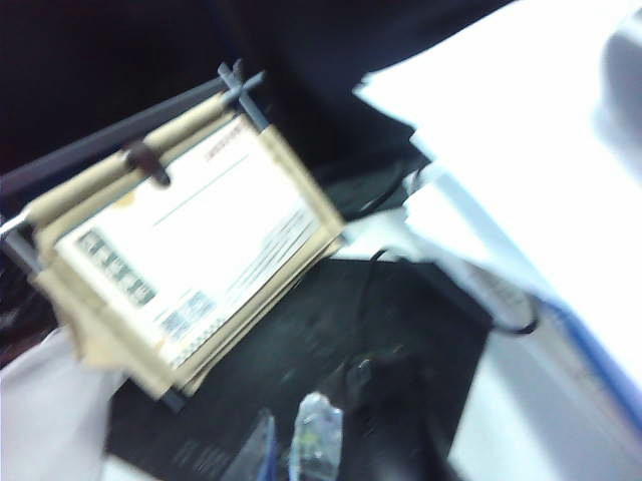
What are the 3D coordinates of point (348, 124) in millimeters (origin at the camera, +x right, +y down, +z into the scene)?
(20, -106, 424)

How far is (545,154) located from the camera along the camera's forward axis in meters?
0.192

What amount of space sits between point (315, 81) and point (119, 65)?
177 mm

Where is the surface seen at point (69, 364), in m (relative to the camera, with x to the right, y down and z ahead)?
(-0.213, 0.104, 0.381)

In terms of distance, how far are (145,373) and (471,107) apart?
0.831ft

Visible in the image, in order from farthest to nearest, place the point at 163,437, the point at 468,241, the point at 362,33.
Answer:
the point at 362,33 > the point at 163,437 > the point at 468,241

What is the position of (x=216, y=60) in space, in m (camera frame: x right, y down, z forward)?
(-0.104, -0.168, 0.430)

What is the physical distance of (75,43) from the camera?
1.294 feet

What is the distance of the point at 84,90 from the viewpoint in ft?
1.348

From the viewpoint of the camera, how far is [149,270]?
0.306 metres

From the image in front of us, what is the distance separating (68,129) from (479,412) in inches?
16.24

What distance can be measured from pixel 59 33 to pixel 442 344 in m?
0.397

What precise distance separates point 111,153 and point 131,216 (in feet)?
0.561

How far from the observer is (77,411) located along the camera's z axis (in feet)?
1.091

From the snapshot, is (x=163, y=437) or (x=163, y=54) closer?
(x=163, y=437)

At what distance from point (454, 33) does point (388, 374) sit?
27.0 cm

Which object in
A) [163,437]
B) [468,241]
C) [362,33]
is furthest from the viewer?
[362,33]

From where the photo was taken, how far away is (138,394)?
12.80 inches

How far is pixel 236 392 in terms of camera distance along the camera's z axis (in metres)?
0.298

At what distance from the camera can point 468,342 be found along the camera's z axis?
264 mm

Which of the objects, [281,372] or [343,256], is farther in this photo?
[343,256]

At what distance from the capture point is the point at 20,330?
391 millimetres

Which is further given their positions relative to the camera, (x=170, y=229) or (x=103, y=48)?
(x=103, y=48)
